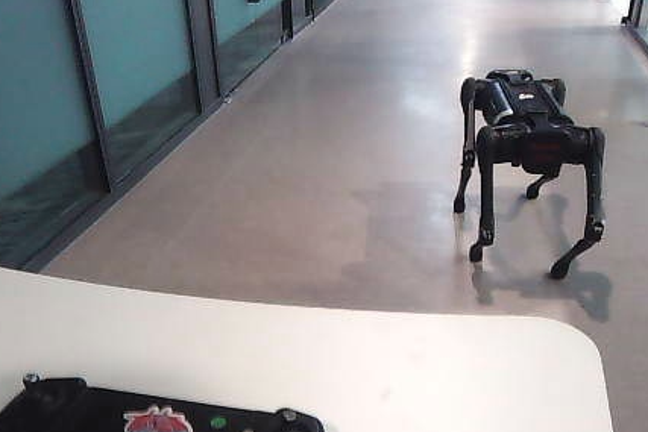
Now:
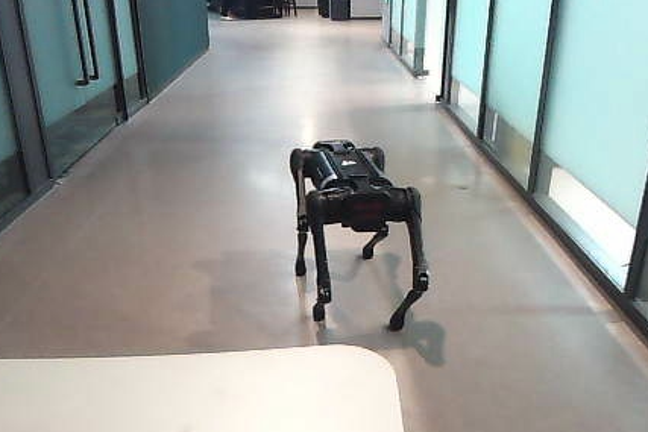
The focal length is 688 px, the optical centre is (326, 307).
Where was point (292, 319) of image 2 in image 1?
[447, 257]
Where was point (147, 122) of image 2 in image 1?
[311, 40]
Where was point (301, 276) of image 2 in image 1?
[459, 213]
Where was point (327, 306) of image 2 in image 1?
[486, 248]
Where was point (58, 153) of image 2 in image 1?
[227, 72]
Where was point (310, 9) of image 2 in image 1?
out of view
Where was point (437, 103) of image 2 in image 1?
[623, 26]
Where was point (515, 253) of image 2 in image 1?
out of view
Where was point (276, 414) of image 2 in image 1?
[476, 386]
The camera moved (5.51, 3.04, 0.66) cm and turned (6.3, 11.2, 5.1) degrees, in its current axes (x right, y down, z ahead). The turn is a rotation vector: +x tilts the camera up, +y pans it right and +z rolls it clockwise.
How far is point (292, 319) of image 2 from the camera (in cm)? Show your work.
In image 1: (447, 257)
Lens distortion: small
Corrected for the turn = (447, 257) rotated by (-6.3, -11.2, -5.1) degrees = (310, 329)
Shift in x = 310 - 292 = 18 px
Pixels from centre = 310 - 326 = -16 px
Depth = (focal length * move right - pixels from centre * move ahead) / shift = (688 * 5.51 - (-16) * 0.66) / 18 = (3790.88 - (-10.56)) / 18 = 3801.44 / 18 = 211.2 cm
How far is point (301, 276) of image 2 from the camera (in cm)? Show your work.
In image 1: (459, 213)
Lens distortion: small
Corrected for the turn = (459, 213) rotated by (-6.3, -11.2, -5.1) degrees = (317, 285)
Shift in x = 317 - 301 = 16 px
Pixels from centre = 317 - 326 = -9 px
Depth = (focal length * move right - pixels from centre * move ahead) / shift = (688 * 5.51 - (-9) * 0.66) / 16 = (3790.88 - (-5.94)) / 16 = 3796.82 / 16 = 237.3 cm
